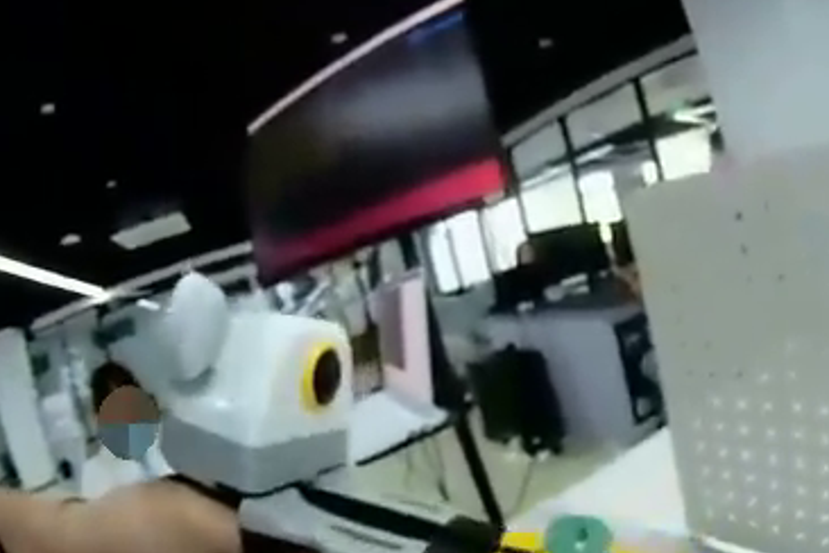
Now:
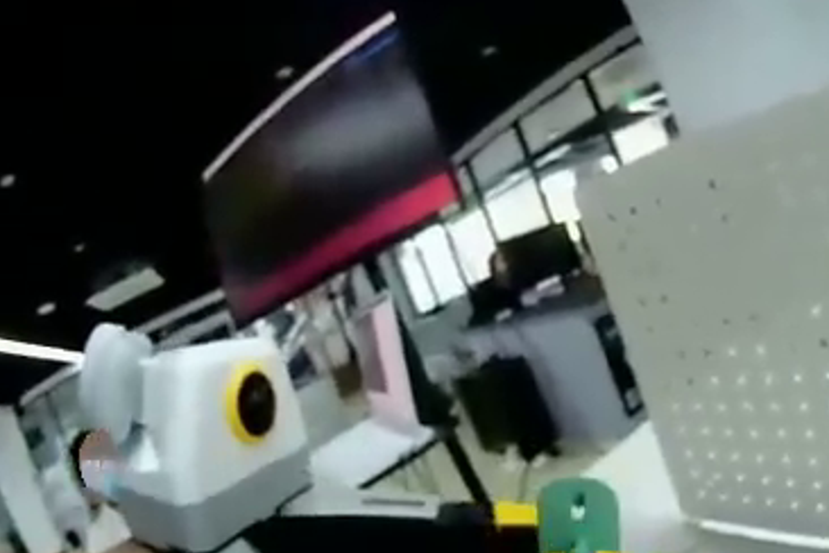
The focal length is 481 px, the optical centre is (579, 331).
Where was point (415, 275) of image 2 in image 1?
[442, 254]
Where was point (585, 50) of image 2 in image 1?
[641, 55]
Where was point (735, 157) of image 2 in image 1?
[794, 186]
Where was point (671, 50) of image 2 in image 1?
[726, 66]
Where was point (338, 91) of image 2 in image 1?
[396, 64]
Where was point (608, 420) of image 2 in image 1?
[616, 425]
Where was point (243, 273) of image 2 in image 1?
[274, 230]
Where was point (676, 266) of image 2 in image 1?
[720, 285]
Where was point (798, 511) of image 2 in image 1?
[803, 541]
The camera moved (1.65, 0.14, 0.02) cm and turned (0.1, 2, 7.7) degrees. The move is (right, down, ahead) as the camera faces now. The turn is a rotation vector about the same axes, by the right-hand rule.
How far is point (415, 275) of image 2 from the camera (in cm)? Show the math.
In image 1: (442, 254)
Lens distortion: small
With the camera's turn undone = (442, 254) rotated by (-0.1, -2, -7.7) degrees = (415, 274)
Shift in y = 274 - 275 = -1 px, too small to triangulate
Depth by eye ≈ 519.8 cm
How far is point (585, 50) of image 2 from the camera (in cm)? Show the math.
In image 1: (641, 55)
Lens distortion: too large to triangulate
Depth by eye ≈ 354.9 cm
